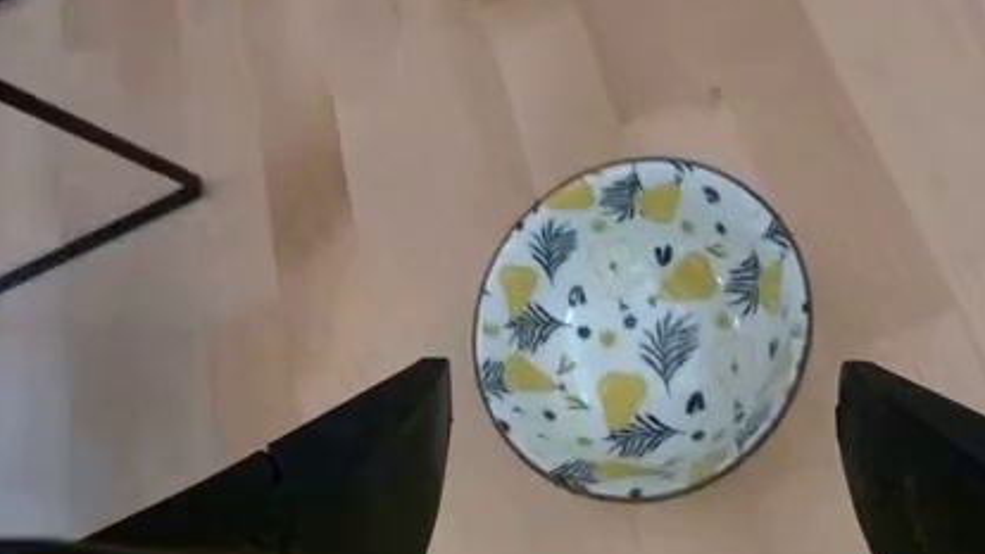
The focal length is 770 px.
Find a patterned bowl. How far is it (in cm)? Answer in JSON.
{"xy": [645, 296], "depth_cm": 31.3}
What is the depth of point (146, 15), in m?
0.495
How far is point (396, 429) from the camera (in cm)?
8.3
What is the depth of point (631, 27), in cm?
37.1
